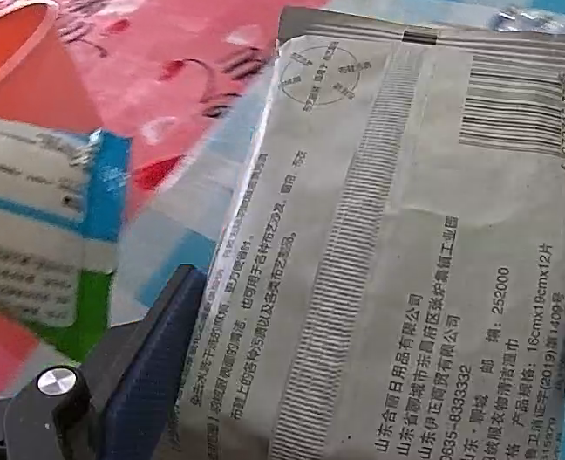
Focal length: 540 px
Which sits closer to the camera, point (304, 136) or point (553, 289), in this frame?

point (553, 289)

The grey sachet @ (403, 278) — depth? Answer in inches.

4.0 inches

